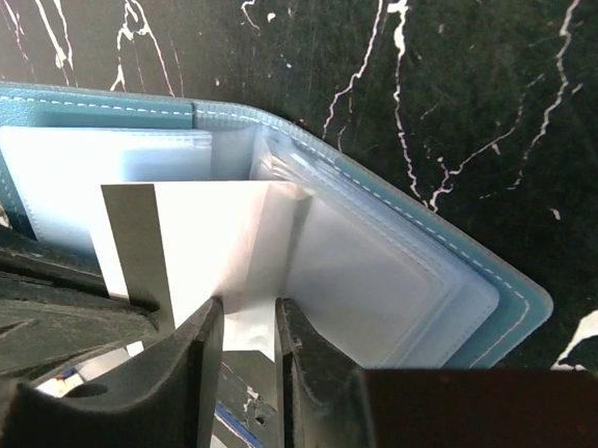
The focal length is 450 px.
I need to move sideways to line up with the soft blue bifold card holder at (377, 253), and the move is 3.5 centimetres right.
